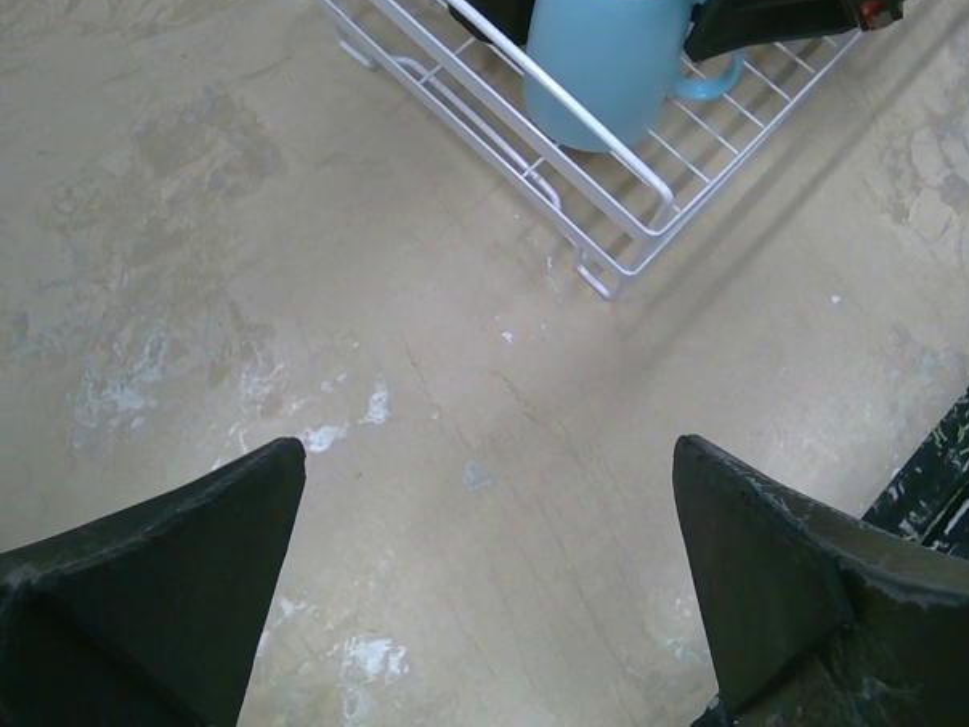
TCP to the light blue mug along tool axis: 212 millimeters
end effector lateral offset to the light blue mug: right by 50 millimeters
